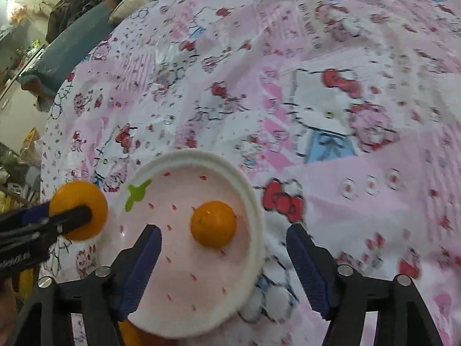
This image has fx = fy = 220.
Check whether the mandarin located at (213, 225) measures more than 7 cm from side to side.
no
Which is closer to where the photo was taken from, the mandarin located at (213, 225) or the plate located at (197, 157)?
mandarin
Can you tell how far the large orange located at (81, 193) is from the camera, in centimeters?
17.1
